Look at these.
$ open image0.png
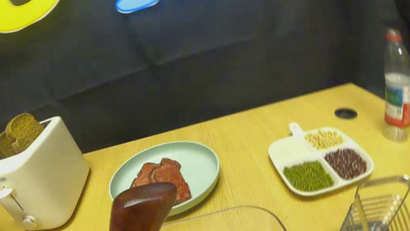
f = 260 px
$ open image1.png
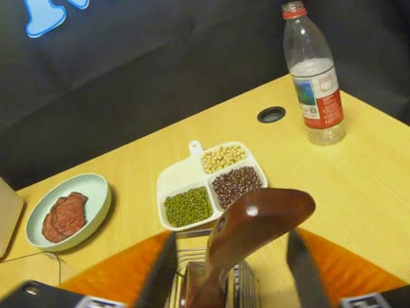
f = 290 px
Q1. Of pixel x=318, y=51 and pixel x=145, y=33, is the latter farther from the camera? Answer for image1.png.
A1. yes

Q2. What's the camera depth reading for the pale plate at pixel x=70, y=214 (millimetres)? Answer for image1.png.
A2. 449 mm

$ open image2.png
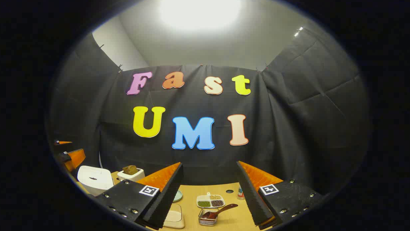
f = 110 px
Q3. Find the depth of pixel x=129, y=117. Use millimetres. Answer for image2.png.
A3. 841 mm

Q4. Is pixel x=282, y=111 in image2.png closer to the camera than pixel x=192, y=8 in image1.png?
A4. no

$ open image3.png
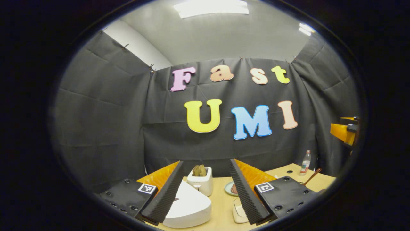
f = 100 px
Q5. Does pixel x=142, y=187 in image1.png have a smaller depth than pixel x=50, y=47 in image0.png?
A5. yes

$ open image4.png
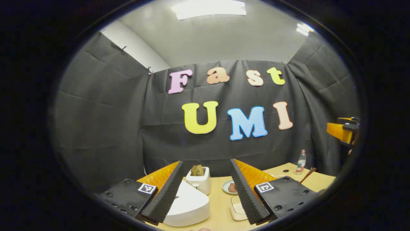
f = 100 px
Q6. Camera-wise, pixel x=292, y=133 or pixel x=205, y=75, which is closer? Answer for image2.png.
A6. pixel x=292, y=133

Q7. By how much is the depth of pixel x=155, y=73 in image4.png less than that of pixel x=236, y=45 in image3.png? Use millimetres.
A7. 578 mm

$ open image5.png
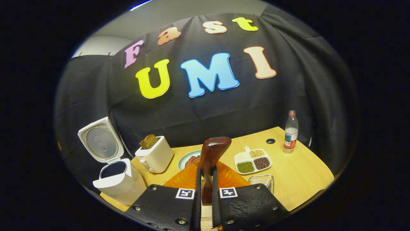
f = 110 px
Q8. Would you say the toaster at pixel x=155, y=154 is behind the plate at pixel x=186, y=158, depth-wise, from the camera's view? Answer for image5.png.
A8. no

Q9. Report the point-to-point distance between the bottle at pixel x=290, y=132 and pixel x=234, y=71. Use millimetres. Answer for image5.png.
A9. 529 mm

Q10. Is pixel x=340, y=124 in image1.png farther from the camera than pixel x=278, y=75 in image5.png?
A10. no

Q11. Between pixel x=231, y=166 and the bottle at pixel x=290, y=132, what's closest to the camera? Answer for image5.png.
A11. the bottle at pixel x=290, y=132

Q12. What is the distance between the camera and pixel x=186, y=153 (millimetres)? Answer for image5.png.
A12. 625 mm

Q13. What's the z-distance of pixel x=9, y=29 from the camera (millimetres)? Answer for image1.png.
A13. 497 mm

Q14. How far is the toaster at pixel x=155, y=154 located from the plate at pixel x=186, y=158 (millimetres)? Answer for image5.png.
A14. 179 mm

